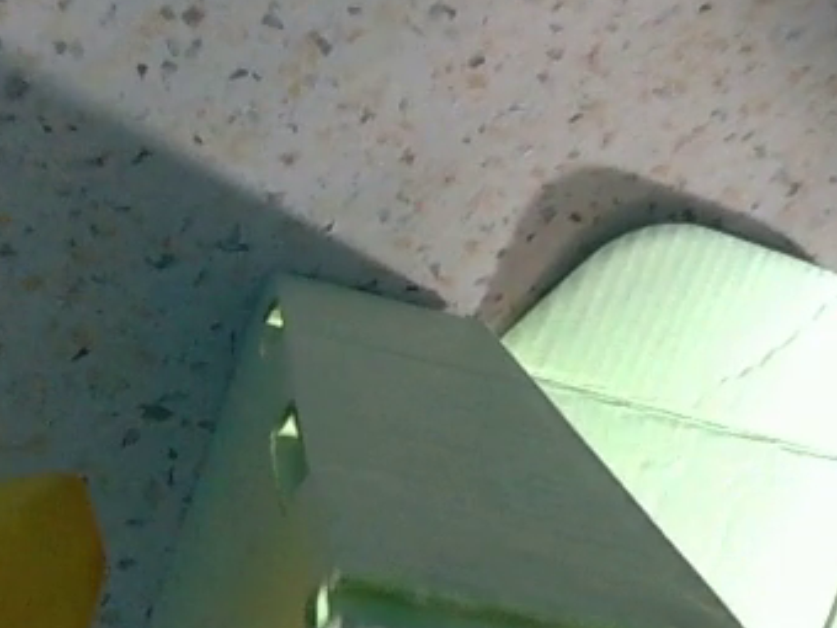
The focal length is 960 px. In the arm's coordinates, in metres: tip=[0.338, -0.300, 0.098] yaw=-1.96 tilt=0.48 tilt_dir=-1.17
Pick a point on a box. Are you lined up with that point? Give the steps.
Box: at (456, 479)
Going straight down, the gripper lands at: (517, 533)
Gap right in the image ≈ -0.003 m
Gap up in the image ≈ 0.003 m
Image right, in the arm's axes = (cos(yaw), sin(yaw)) = (cos(-1.96), sin(-1.96)) = (-0.379, -0.925)
Image up, in the arm's axes = (-sin(yaw), cos(yaw)) = (0.925, -0.379)
Move = gap right × image right + gap up × image up = -0.003 × (-0.379, -0.925) + 0.003 × (0.925, -0.379) = (0.004, 0.002) m
Target = tip + move = (0.338, -0.300) + (0.004, 0.002) = (0.342, -0.298) m
Distance to move = √(0.004² + 0.002²) = 0.004 m
Lined up (within 0.02 m)? 0.004 < 0.02, so yes
